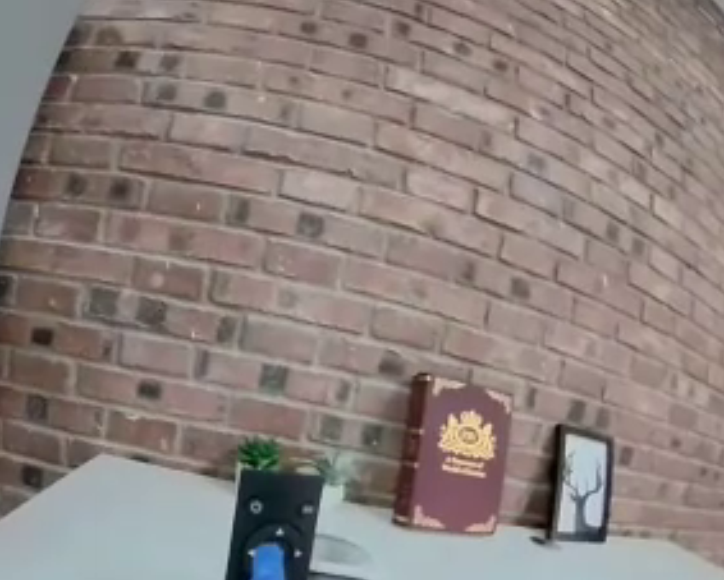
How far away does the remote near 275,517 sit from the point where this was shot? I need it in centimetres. Close to 14.7 cm.
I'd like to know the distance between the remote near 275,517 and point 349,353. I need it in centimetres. The distance is about 44.2 cm.
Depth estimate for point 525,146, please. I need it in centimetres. The depth is 73.4 cm.
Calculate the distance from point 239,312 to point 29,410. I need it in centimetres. I get 37.6 cm.
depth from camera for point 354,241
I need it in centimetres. Looks like 61.6 cm.
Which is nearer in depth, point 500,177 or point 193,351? Point 193,351 is the nearer one.
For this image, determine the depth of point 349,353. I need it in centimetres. It's about 58.8 cm away.
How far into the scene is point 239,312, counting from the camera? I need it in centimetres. Looks like 55.5 cm.
